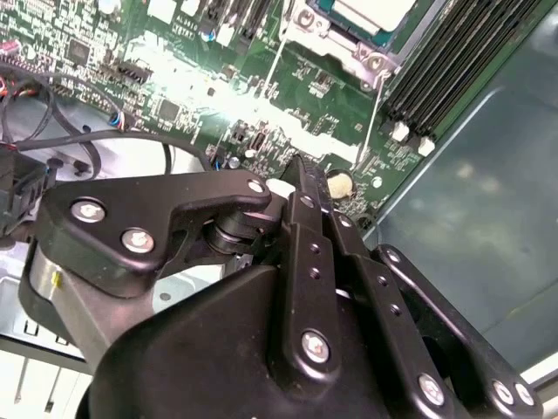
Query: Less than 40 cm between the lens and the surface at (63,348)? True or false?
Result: true
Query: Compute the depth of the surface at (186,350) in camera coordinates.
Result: approx. 6.1 cm
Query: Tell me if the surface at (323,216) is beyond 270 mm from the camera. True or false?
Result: false
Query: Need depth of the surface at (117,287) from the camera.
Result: approx. 7.0 cm
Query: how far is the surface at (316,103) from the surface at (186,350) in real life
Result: approx. 18.6 cm
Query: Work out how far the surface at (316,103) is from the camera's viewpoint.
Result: approx. 21.8 cm
